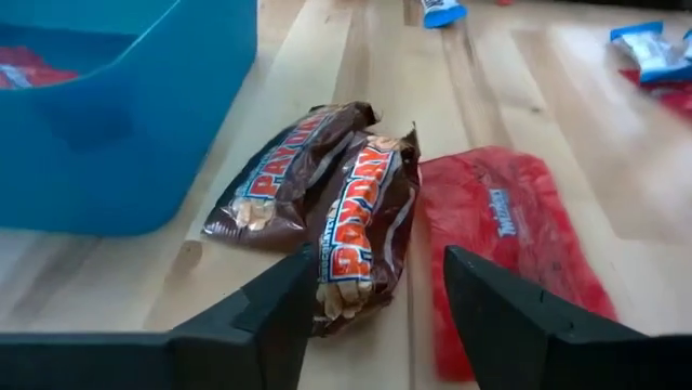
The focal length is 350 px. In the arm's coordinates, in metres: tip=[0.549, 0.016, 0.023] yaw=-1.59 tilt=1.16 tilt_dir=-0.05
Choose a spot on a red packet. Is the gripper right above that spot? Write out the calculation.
Red packet: at (503, 234)
Spot straight below the gripper: (381, 259)
Offset right in the picture ≈ 0.048 m
Offset up in the picture ≈ 0.019 m
Picture right, in the arm's axes = (cos(yaw), sin(yaw)) = (cos(-1.59), sin(-1.59)) = (-0.019, -1.000)
Picture up, in the arm's axes = (-sin(yaw), cos(yaw)) = (1.000, -0.019)
Move = offset right · picture right + offset up · picture up = 0.048 · (-0.019, -1.000) + 0.019 · (1.000, -0.019) = (0.018, -0.048) m
New position = tip + move = (0.549, 0.016) + (0.018, -0.048) = (0.567, -0.032) m
Length of the move = √(0.018² + (-0.048)²) = 0.051 m
Lined up (within 0.02 m)? 0.051 ≥ 0.02, so no
